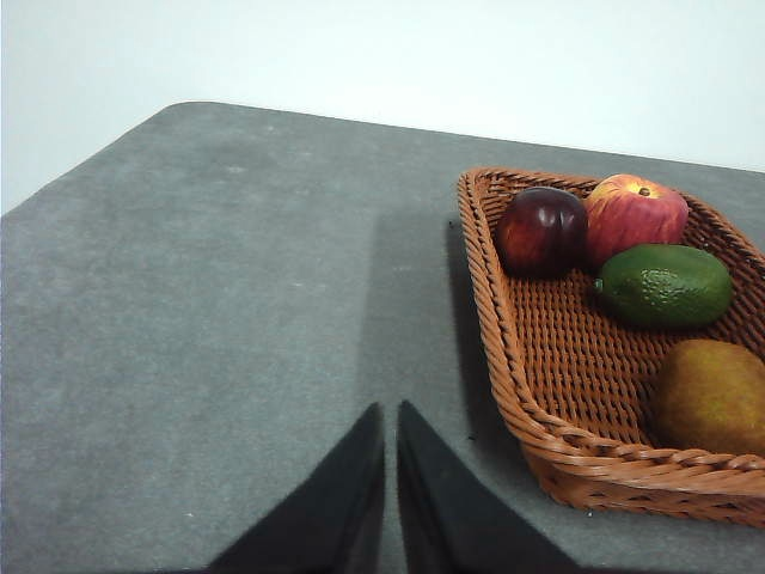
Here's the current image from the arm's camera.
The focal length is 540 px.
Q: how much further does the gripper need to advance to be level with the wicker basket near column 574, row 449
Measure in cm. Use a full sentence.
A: Along the gripper's pointing direction, the wicker basket near column 574, row 449 lies ahead of the fingertips by 5.7 cm.
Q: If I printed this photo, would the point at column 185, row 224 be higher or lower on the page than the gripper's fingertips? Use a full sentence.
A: The point at column 185, row 224 is higher in the photo.
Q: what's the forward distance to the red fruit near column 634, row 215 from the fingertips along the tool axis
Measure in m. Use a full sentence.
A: To be level with the red fruit near column 634, row 215, the gripper must still advance 0.252 m.
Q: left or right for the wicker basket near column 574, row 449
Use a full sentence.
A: To reach the wicker basket near column 574, row 449, the hand has to go right.
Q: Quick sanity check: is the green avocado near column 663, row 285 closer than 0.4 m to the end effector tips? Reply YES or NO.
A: YES
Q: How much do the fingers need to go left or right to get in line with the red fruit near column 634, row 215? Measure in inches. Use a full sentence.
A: The lateral shift required before the jaws line up with the red fruit near column 634, row 215 is 6.3 in to the right.
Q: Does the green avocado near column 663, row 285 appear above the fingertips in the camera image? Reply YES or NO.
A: YES.
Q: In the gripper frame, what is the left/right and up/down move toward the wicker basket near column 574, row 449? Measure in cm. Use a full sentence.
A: To line the gripper up with the wicker basket near column 574, row 449 in its own frame, it should move 6.4 cm to the right and 5.1 cm down.
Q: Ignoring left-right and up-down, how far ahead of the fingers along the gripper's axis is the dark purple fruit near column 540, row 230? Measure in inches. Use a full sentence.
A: Along where the gripper points, the separation between its tips and the dark purple fruit near column 540, row 230 is 9.8 in.
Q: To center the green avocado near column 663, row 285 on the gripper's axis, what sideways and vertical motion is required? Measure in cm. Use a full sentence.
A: To line the gripper up with the green avocado near column 663, row 285 in its own frame, it should move 16.1 cm to the right and 4.2 cm down.
